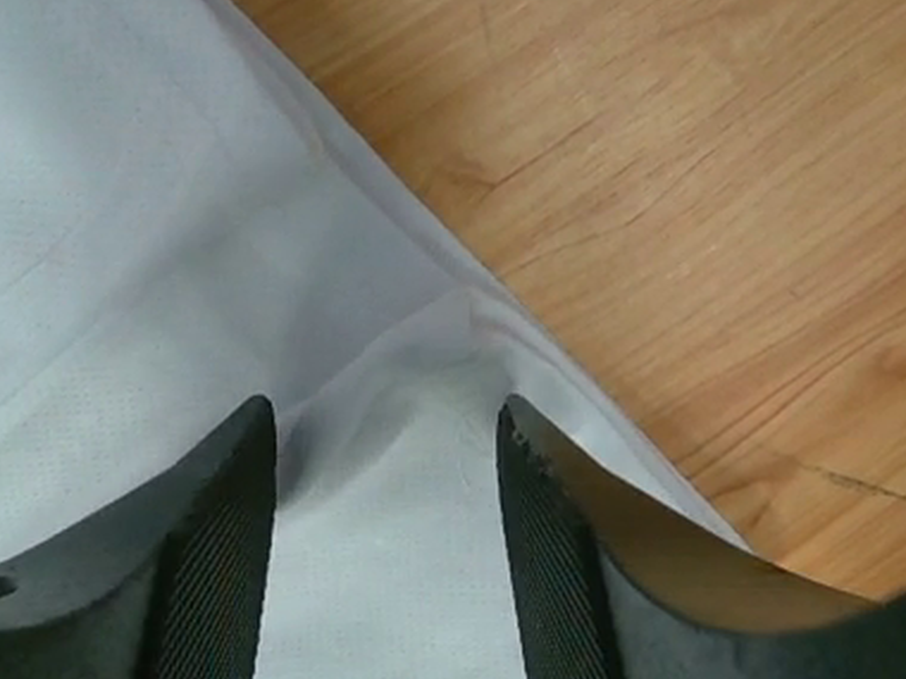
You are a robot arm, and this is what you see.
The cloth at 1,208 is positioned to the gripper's left.
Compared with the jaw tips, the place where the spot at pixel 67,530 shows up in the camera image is lower.
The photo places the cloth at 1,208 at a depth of 6 inches.
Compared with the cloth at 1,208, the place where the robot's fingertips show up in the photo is lower.
